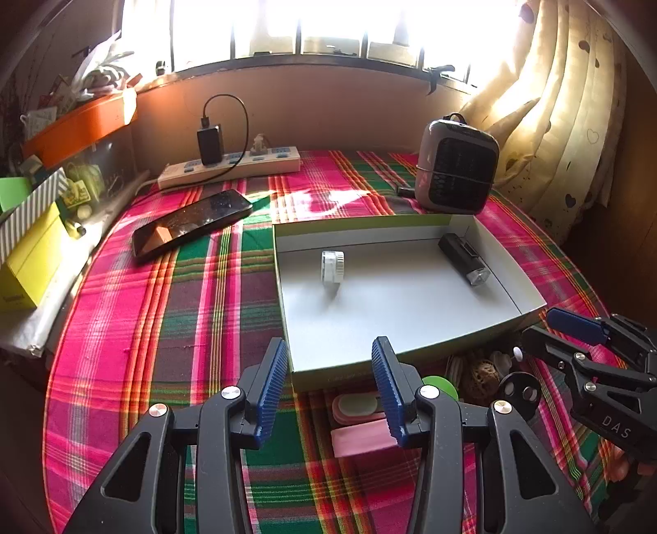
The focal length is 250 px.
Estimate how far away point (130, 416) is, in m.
0.125
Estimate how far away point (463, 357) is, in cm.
17.3
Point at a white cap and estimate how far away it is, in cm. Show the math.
Location: (331, 258)
Edges: (332, 251), (332, 282)
Apparent size = 282 - 251 = 31 px
Physical size ≈ 2.6 cm
Distance = focal length × physical size / apparent size = 250 × 2.6 / 31 = 21.0 cm
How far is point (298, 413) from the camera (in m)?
0.148
